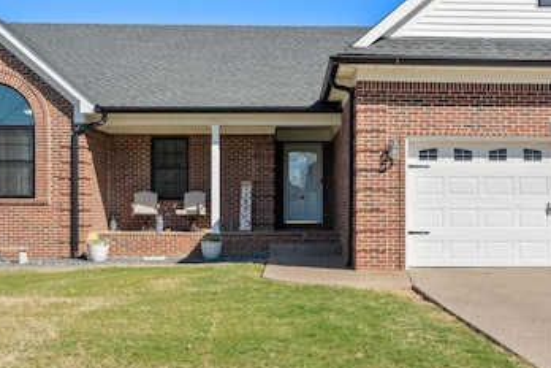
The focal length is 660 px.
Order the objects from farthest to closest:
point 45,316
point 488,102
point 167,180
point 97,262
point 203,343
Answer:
point 167,180, point 97,262, point 488,102, point 45,316, point 203,343

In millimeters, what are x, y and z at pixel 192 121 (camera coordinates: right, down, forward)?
(-1949, -1483, 15524)

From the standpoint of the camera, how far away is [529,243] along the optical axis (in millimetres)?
12003

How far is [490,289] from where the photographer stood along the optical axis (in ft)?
32.0

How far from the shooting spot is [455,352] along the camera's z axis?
6262 mm

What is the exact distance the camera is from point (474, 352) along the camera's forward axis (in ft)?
20.5

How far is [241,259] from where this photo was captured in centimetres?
1499

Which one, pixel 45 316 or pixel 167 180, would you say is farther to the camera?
pixel 167 180

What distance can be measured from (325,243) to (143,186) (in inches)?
205

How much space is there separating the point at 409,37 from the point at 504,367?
24.7ft

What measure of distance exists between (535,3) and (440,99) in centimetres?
264

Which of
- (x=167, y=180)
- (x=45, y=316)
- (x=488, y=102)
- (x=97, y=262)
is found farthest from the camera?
(x=167, y=180)

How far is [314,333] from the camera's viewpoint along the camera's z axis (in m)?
7.09

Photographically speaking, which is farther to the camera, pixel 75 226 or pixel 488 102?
pixel 75 226

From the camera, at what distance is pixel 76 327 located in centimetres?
767

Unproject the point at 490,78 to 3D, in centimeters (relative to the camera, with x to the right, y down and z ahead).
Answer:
(385, -189, 1155)

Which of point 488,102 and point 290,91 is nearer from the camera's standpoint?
point 488,102

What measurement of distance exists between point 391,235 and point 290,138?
6682 millimetres

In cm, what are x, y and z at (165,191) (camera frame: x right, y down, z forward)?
(-292, 17, 1772)

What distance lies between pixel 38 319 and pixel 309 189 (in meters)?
11.4

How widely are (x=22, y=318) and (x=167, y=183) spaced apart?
31.3ft

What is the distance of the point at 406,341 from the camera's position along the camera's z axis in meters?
6.72

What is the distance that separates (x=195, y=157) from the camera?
17622 mm
